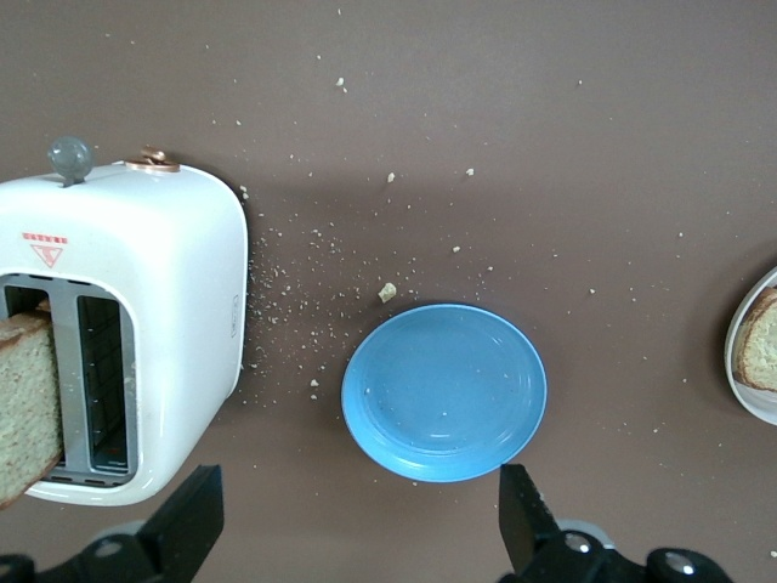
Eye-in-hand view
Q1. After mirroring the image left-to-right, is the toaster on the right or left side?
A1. right

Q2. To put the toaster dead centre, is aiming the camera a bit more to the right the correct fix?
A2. no

